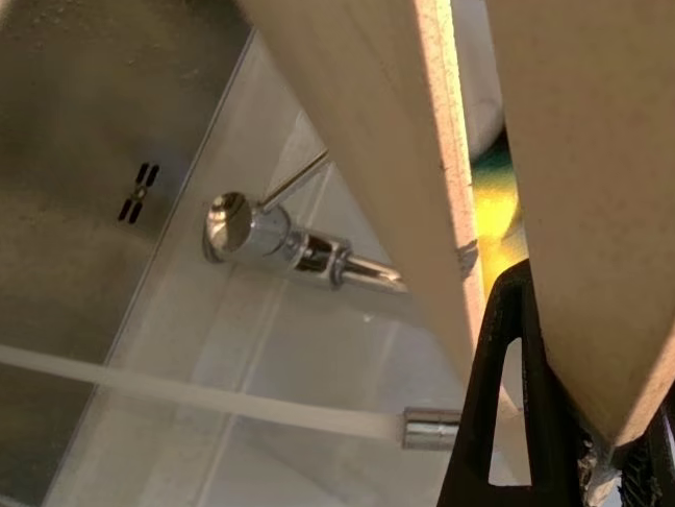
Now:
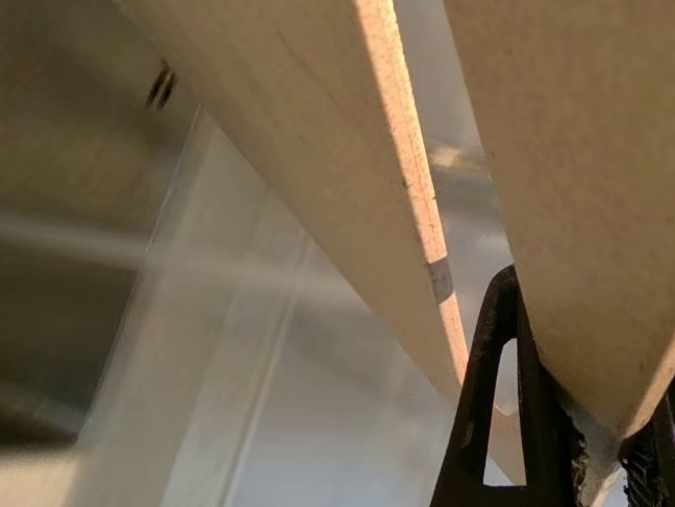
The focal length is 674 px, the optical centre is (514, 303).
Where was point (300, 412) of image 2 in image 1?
[244, 497]
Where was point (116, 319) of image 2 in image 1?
[77, 413]
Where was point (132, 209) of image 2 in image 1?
[100, 313]
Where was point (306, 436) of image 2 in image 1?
out of view
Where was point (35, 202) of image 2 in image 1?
[11, 304]
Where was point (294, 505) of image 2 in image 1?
out of view
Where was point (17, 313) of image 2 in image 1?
out of view
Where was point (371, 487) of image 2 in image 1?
out of view
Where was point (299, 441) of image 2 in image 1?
out of view
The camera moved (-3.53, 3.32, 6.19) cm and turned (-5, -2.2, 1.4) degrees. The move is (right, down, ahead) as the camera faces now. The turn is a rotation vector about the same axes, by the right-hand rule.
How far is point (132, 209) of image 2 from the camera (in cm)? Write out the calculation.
In image 1: (100, 313)
Lens distortion: small
Corrected for the turn = (100, 313) rotated by (5, 2.2, -1.4) degrees = (134, 264)
Disparity in y = 264 - 209 = 55 px
Pixels from centre = 264 - 303 = -39 px
Depth = (focal length · move down - pixels from centre · move ahead) / disparity = (674 · 3.32 - (-39) · 6.19) / 55 = (2237.68 - (-241.41)) / 55 = 2479.09 / 55 = 45.1 cm
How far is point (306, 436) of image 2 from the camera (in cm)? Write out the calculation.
In image 1: out of view, so can't triangulate
Depth ≈ 51.4 cm
